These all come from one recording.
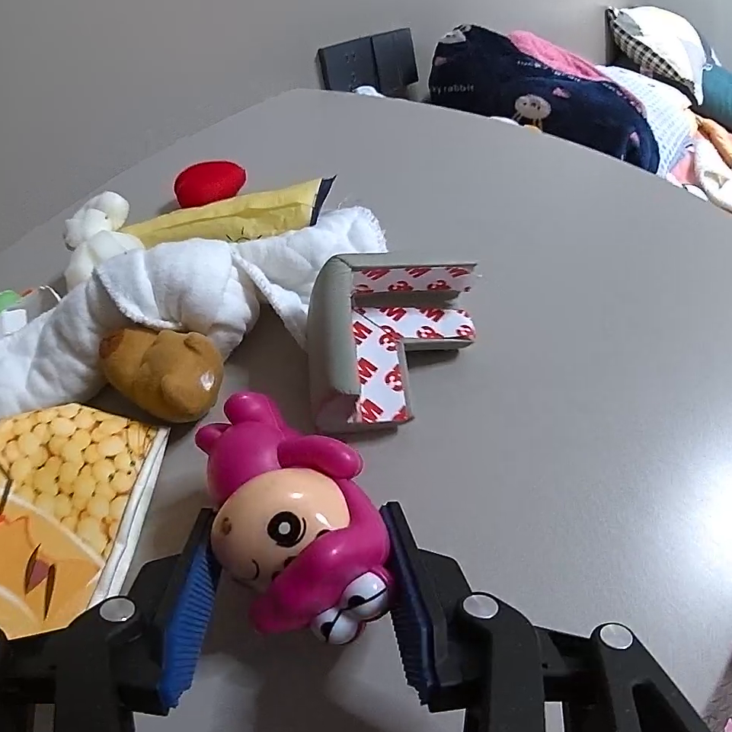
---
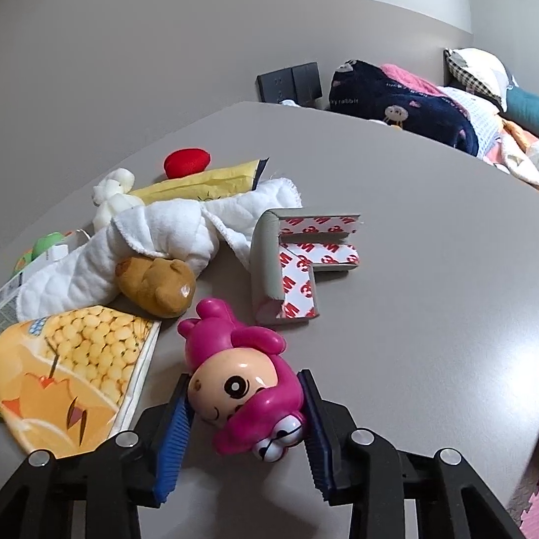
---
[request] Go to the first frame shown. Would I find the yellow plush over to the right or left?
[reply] left
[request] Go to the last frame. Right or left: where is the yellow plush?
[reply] left
